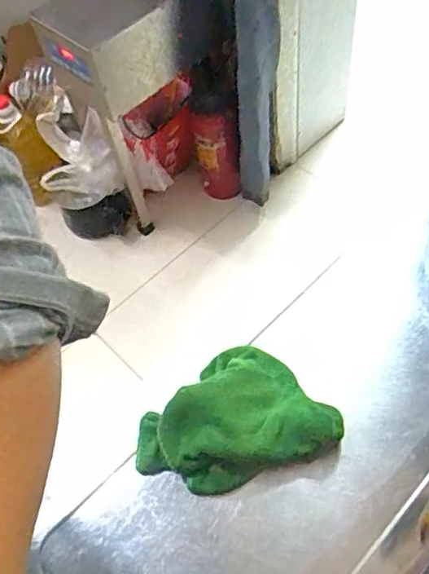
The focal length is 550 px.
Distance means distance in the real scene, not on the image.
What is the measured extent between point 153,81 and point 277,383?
0.96m

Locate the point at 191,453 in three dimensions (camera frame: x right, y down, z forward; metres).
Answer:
(-0.019, 0.142, 0.483)

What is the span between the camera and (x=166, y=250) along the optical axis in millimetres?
1760

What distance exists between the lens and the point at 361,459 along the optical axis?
0.49m

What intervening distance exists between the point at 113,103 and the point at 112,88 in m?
0.05

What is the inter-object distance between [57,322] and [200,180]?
1510 mm

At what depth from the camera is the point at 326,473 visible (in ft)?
1.59

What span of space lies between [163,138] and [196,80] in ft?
0.73

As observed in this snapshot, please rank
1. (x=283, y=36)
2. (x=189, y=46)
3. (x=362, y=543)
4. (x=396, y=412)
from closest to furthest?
(x=362, y=543) < (x=396, y=412) < (x=283, y=36) < (x=189, y=46)

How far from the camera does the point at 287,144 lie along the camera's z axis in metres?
1.76

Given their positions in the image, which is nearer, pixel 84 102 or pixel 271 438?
pixel 271 438

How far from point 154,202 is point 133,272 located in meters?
0.23

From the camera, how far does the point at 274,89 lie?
57.39 inches

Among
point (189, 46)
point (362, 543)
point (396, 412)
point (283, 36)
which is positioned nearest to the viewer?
point (362, 543)

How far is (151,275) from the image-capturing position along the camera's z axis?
1.77 meters

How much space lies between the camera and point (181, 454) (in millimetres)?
486

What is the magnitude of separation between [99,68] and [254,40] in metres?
0.43

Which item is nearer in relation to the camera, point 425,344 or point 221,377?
point 221,377

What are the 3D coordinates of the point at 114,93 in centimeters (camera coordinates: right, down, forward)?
(-21.7, -42.2, 120.1)

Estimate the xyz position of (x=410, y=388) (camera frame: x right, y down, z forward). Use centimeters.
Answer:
(18.7, 9.6, 52.4)

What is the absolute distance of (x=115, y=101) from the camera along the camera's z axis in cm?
123.1

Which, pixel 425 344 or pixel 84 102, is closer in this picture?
pixel 425 344

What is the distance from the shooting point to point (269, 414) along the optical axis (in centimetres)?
48.4
